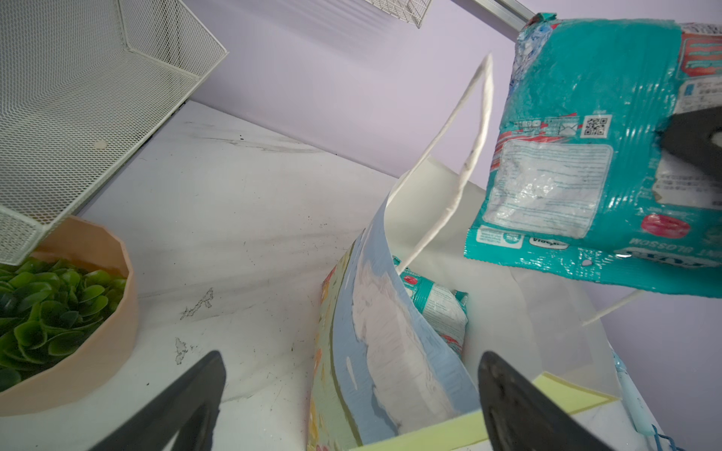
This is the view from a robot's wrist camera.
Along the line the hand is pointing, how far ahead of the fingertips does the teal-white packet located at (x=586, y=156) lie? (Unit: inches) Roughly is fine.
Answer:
Around 4 inches forward.
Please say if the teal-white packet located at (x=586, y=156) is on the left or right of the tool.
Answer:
Looks like right.
